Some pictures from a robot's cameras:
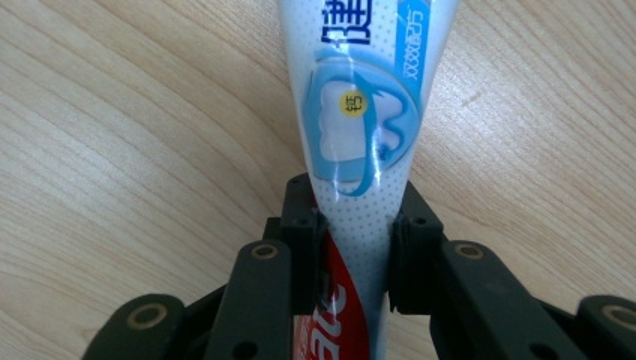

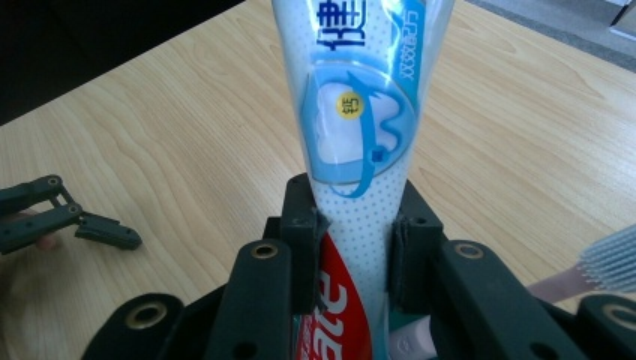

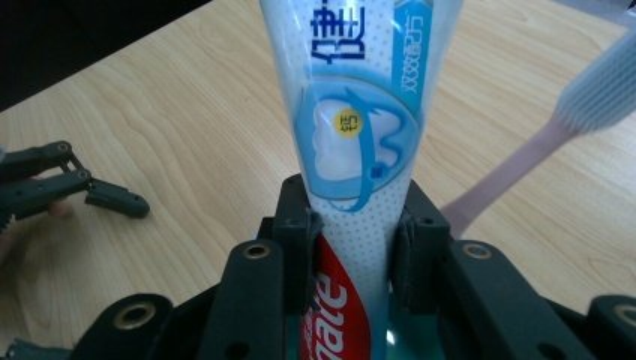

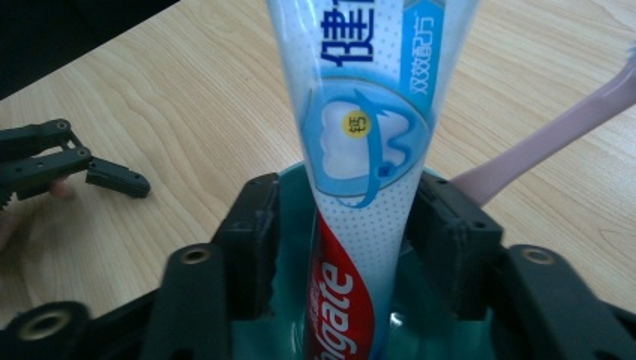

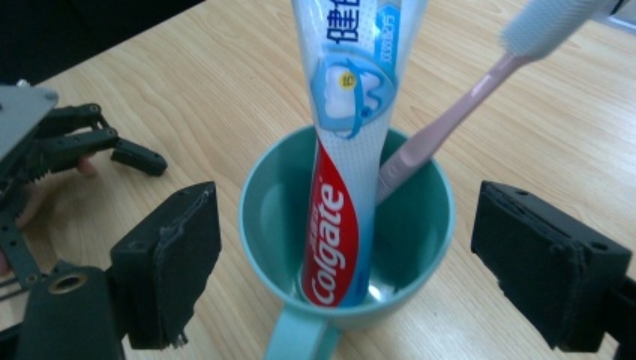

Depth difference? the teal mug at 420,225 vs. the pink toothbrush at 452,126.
The teal mug at 420,225 is 1.5 inches farther back.
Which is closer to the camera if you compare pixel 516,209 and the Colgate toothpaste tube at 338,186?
Going with pixel 516,209.
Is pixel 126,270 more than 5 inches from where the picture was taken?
No
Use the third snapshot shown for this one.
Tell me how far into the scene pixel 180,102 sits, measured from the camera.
I'd estimate 12.1 inches.
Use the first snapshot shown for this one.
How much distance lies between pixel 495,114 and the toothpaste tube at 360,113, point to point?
Around 2.7 inches.
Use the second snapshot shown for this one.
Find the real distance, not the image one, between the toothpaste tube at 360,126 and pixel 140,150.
Just about 11.1 inches.
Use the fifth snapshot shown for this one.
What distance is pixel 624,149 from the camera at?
I'd estimate 9.5 inches.
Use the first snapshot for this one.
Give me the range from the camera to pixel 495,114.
Its depth is about 4.5 inches.
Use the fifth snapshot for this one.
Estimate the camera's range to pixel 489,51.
I'd estimate 12.3 inches.
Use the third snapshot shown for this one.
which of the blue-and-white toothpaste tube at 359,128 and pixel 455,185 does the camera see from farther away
It would be pixel 455,185.
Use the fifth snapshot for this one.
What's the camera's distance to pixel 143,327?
I'd estimate 2.6 inches.
